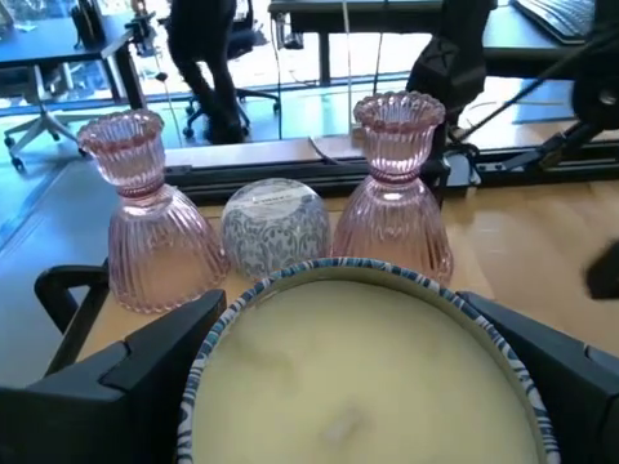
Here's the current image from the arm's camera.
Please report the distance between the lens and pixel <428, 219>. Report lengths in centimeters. about 20.7 centimeters
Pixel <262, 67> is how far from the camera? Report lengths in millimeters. about 3124 millimeters
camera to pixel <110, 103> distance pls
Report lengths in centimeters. about 290.8 centimeters
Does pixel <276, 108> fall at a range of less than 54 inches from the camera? no
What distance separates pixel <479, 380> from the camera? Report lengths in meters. about 0.080 meters
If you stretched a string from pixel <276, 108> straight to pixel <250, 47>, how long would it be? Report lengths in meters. about 0.473 meters
